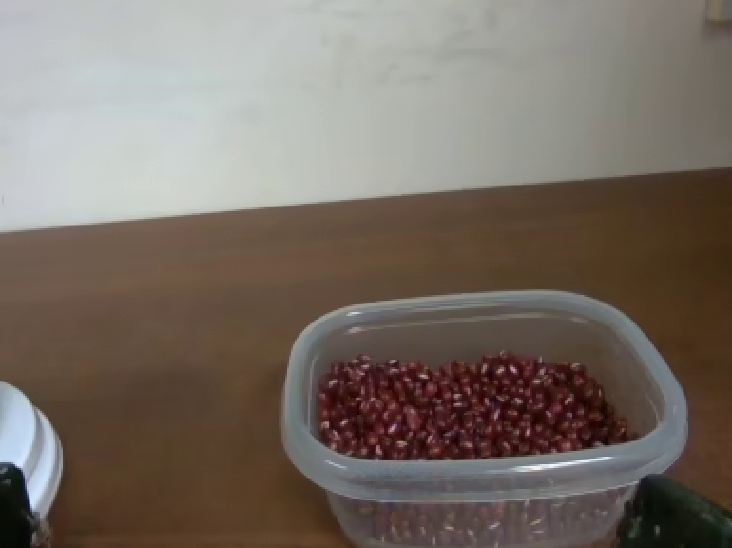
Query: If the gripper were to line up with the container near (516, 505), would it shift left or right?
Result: Right.
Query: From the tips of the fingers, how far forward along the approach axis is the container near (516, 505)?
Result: 106 mm.
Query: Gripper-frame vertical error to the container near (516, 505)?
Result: Down: 106 mm.
